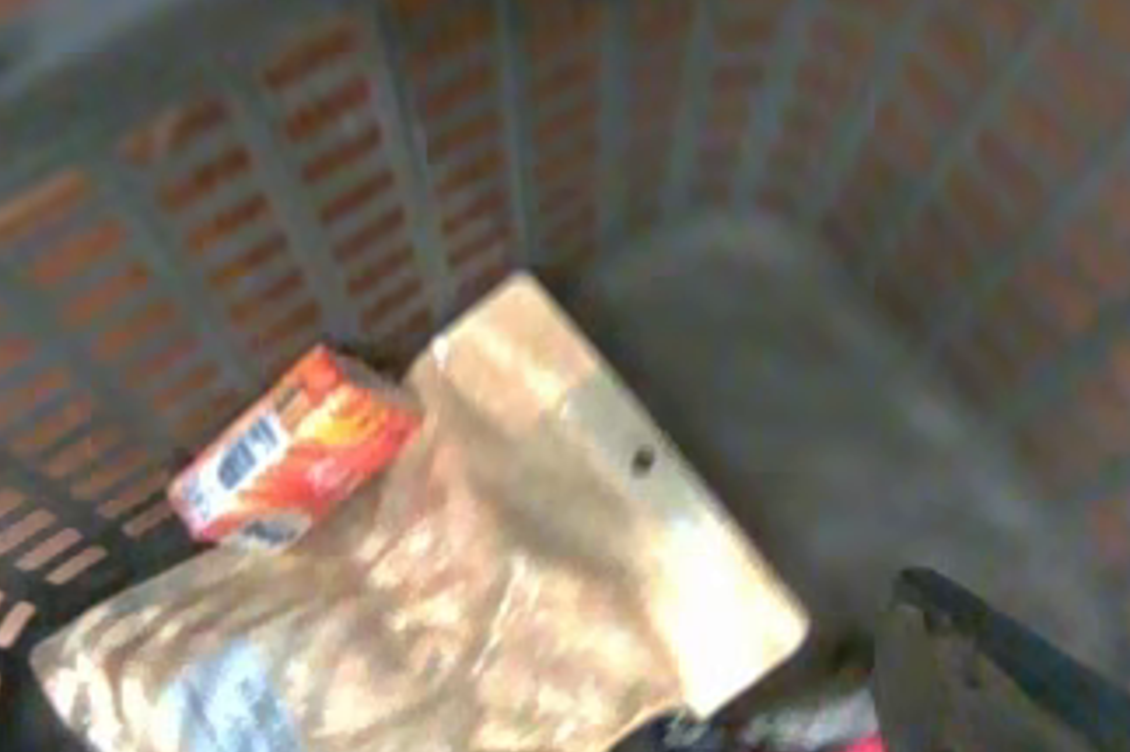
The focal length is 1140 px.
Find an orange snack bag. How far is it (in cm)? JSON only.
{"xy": [330, 424], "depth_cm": 36.2}
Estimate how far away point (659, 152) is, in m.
0.405
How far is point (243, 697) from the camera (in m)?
0.358
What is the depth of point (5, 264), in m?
0.262
